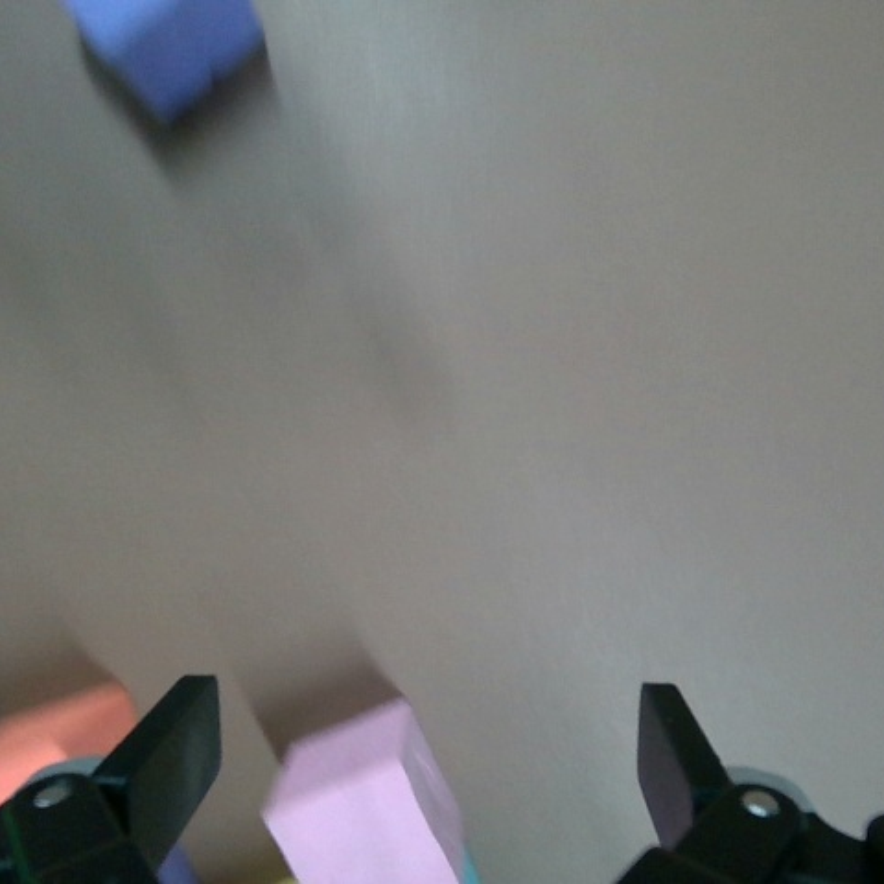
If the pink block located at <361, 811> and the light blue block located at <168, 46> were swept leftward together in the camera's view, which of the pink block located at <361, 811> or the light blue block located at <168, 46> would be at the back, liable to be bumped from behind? the pink block
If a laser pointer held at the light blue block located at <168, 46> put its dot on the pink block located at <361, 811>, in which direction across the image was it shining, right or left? right
